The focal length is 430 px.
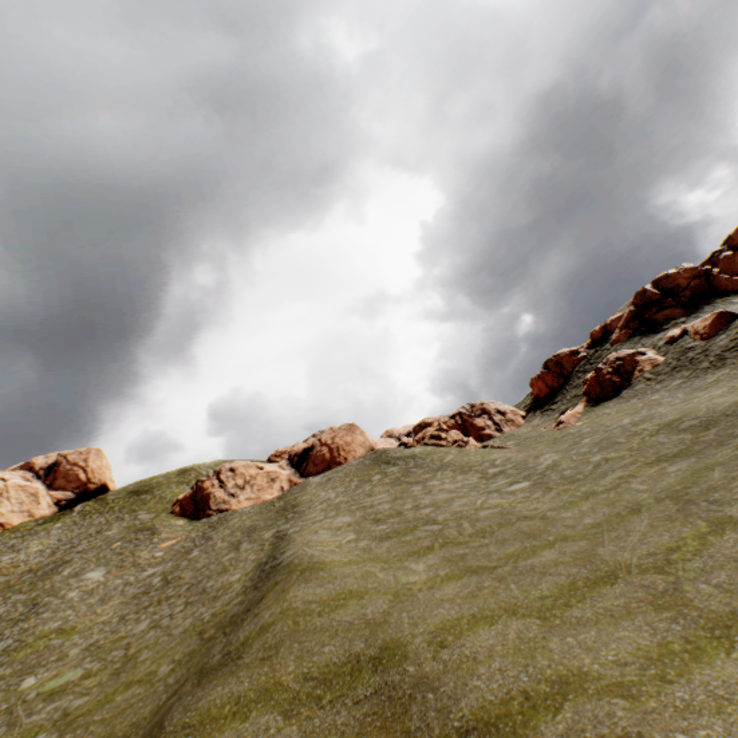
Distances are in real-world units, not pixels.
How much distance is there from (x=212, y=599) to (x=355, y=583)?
10.8 m

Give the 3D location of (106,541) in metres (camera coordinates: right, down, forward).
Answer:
(-26.71, 17.64, 44.35)

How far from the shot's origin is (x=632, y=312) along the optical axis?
41347 mm

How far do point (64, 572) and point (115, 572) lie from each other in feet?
21.3

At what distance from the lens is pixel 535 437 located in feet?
119

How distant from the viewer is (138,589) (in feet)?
96.8

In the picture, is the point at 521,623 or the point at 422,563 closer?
the point at 521,623

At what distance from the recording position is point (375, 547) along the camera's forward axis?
18.6 meters

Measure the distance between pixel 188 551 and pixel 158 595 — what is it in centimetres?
835

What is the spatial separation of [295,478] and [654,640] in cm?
4452

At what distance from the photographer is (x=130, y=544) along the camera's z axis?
40.8 metres

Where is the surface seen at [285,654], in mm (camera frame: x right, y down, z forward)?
(-2182, 7536, 11518)

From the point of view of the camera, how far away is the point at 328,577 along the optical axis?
15488 mm

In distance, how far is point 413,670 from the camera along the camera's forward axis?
9601mm

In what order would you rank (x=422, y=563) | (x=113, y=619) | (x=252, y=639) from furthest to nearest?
(x=113, y=619), (x=422, y=563), (x=252, y=639)

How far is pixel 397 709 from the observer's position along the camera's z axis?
8709mm

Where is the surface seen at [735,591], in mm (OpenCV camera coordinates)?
(7130, 4326, 8372)

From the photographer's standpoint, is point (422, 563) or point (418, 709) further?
point (422, 563)

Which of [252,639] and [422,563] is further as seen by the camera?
[422,563]

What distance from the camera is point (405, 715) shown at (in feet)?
27.7

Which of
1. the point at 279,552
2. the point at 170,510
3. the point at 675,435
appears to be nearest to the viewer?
the point at 675,435

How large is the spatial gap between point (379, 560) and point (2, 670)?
21614mm

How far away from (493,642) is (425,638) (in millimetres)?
1784
